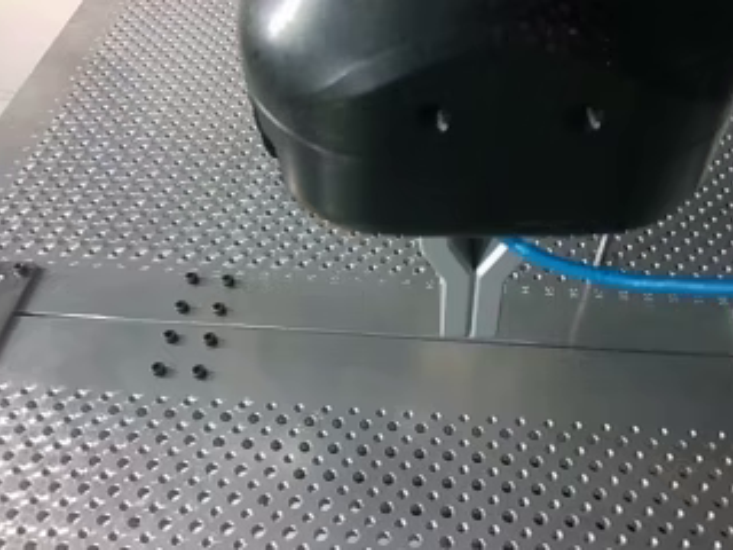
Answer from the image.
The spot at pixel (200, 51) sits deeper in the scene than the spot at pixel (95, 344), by 26.8 cm.
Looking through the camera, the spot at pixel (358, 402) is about 50.6 cm away.
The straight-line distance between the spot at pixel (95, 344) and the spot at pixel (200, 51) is 40.8 cm.
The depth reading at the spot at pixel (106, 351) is 54.6 cm.
